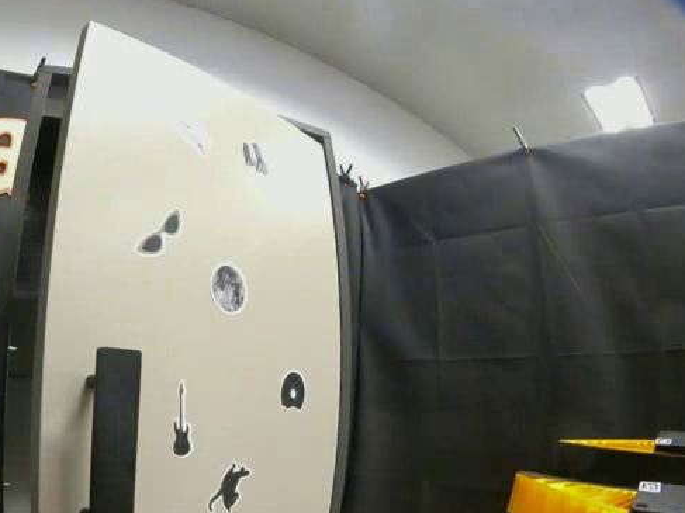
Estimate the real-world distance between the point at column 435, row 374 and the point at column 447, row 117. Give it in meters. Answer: 2.233 m
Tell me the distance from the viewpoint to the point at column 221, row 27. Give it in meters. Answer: 1.641 m
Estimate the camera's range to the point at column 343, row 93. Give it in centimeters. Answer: 218.3 cm
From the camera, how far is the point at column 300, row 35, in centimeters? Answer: 201.3 cm
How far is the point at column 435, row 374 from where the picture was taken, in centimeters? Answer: 119.3 cm
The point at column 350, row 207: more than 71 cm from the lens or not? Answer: Yes
